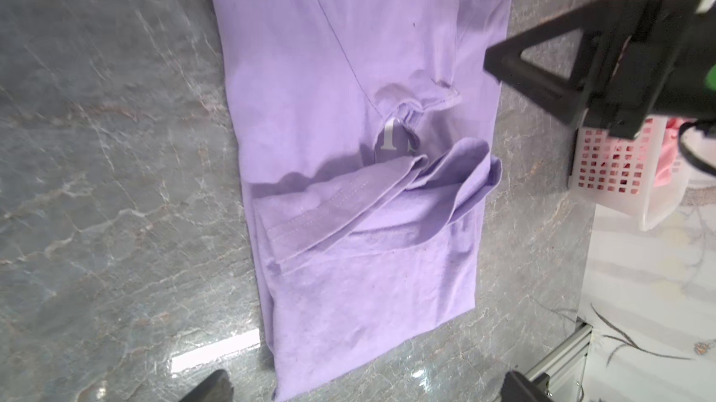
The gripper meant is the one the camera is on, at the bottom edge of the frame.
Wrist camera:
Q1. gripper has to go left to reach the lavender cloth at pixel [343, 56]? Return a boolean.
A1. true

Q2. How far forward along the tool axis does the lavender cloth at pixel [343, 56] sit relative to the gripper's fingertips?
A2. 181 millimetres

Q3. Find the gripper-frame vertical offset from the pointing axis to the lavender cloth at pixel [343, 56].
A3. 101 millimetres up

